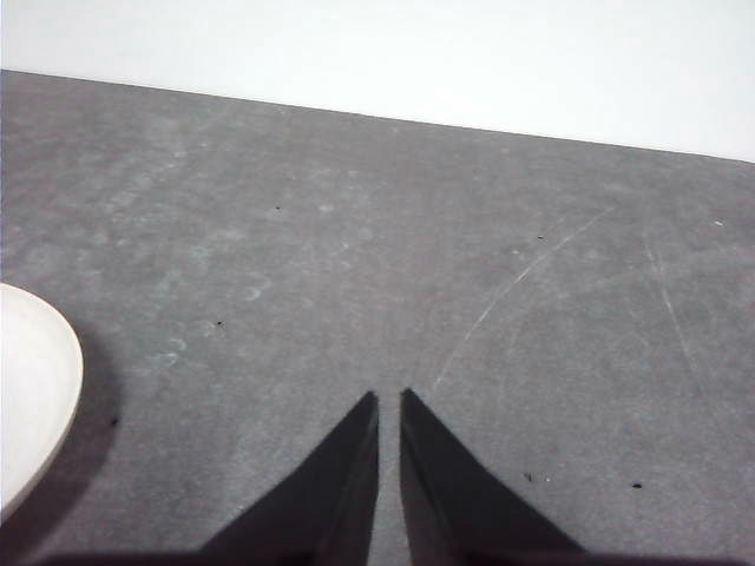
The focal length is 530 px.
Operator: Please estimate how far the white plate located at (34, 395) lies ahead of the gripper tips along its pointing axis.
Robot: 10.9 centimetres
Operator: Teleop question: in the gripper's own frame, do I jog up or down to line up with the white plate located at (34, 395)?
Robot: down
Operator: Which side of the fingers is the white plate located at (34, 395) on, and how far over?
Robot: 16.5 centimetres to the left
